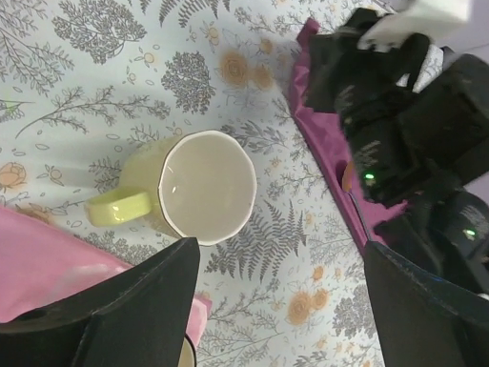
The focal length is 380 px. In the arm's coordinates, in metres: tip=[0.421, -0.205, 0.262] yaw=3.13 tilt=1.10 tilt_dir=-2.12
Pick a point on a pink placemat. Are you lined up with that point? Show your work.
Pink placemat: at (39, 265)
Going straight down, the gripper lands at: (83, 221)
Gap right in the image ≈ -0.035 m
Gap up in the image ≈ -0.031 m
Image right, in the arm's axes = (cos(yaw), sin(yaw)) = (cos(3.13), sin(3.13)) = (-1.000, 0.012)
Image up, in the arm's axes = (-sin(yaw), cos(yaw)) = (-0.012, -1.000)
Move = gap right × image right + gap up × image up = -0.035 × (-1.000, 0.012) + (-0.031) × (-0.012, -1.000) = (0.035, 0.031) m
Target = tip + move = (0.421, -0.205) + (0.035, 0.031) = (0.456, -0.174) m
Distance to move = √(0.035² + 0.031²) = 0.047 m
Lined up (within 0.02 m)? 0.047 ≥ 0.02, so no
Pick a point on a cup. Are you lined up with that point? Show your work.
Cup: at (190, 184)
Going straight down, the gripper lands at: (83, 221)
Gap right in the image ≈ 0.080 m
Gap up in the image ≈ 0.034 m
Image right, in the arm's axes = (cos(yaw), sin(yaw)) = (cos(3.13), sin(3.13)) = (-1.000, 0.012)
Image up, in the arm's axes = (-sin(yaw), cos(yaw)) = (-0.012, -1.000)
Move = gap right × image right + gap up × image up = 0.080 × (-1.000, 0.012) + 0.034 × (-0.012, -1.000) = (-0.080, -0.033) m
Target = tip + move = (0.421, -0.205) + (-0.080, -0.033) = (0.341, -0.238) m
Distance to move = √((-0.080)² + (-0.033)²) = 0.087 m
Lined up (within 0.02 m)? 0.087 ≥ 0.02, so no
